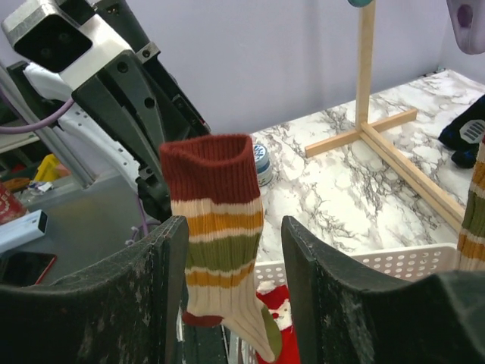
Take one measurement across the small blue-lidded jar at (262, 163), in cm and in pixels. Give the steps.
True span ~ 8.4 cm
Endpoints: (260, 145), (266, 184)
Span in the image = sqrt((266 - 260)**2 + (184 - 145)**2) = 39 px
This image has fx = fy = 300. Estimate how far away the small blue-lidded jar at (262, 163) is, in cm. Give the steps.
Distance from the camera = focal length * true span / span in the image = 300 * 8.4 / 39 = 64.6 cm
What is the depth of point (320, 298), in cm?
6.9
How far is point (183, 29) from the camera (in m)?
0.648
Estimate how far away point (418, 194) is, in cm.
53.4
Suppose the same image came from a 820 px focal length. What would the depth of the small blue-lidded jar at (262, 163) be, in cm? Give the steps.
Distance from the camera = focal length * true span / span in the image = 820 * 8.4 / 39 = 176.6 cm
